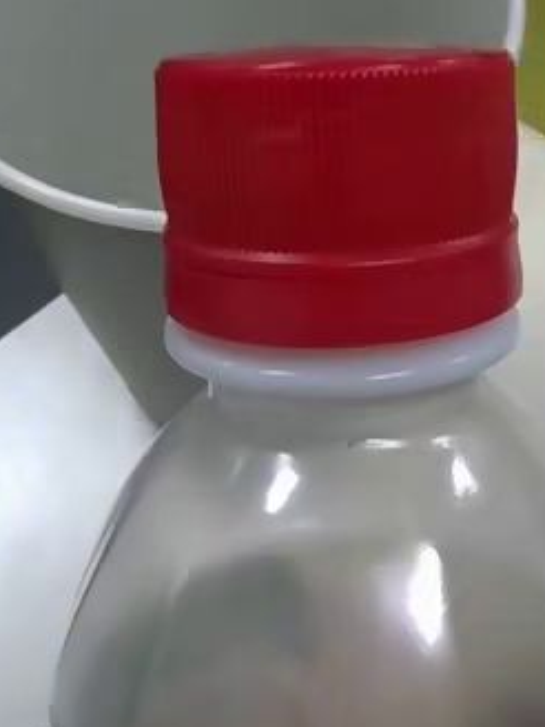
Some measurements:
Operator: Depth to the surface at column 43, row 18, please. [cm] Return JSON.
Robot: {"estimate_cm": 37.9}
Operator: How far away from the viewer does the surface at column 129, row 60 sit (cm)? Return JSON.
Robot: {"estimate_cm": 42.8}
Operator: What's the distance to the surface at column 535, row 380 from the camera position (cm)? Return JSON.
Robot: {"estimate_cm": 47.8}
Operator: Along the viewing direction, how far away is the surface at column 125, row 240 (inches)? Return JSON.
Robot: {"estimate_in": 10.6}
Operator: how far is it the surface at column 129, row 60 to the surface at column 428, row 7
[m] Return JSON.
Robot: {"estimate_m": 0.145}
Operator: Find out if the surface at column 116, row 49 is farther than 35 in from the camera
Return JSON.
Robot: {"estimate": false}
